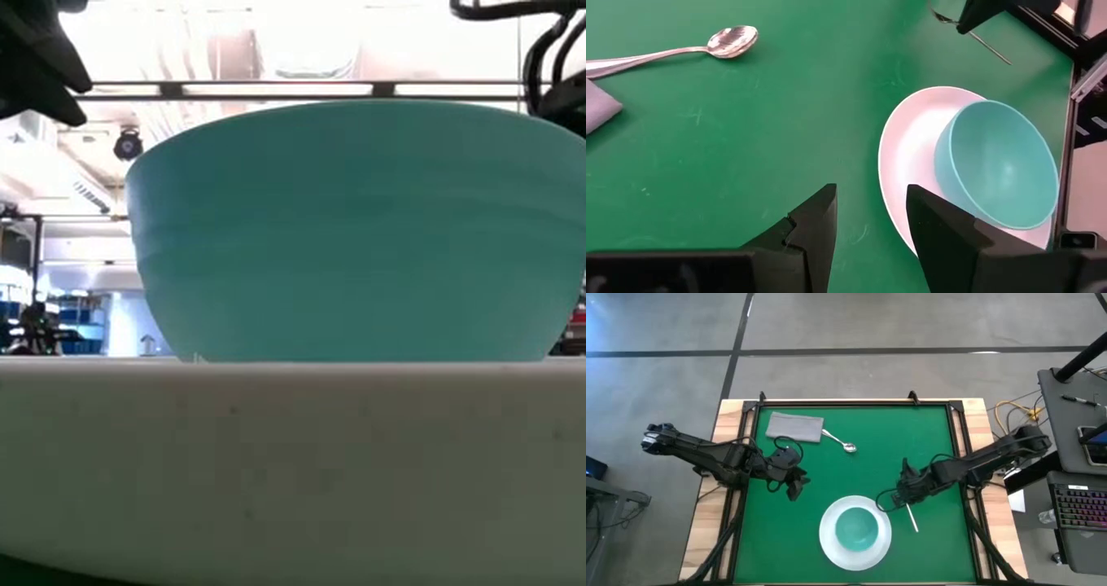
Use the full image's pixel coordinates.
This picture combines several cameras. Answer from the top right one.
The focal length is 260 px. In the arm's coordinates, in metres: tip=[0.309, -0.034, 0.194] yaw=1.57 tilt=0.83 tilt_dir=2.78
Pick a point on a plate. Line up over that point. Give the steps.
Plate: at (912, 163)
Where the gripper would land: (791, 237)
Offset right in the picture ≈ 0.151 m
Offset up in the picture ≈ 0.098 m
Picture right, in the arm's axes = (cos(yaw), sin(yaw)) = (cos(1.57), sin(1.57)) = (0.001, 1.000)
Picture up, in the arm's axes = (-sin(yaw), cos(yaw)) = (-1.000, 0.001)
Move = offset right · picture right + offset up · picture up = 0.151 · (0.001, 1.000) + 0.098 · (-1.000, 0.001) = (-0.098, 0.151) m
New position = tip + move = (0.309, -0.034) + (-0.098, 0.151) = (0.211, 0.117) m
Distance to move = √((-0.098)² + 0.151²) = 0.180 m
Lined up before moving (within 0.02 m)? 0.180 ≥ 0.02, so no
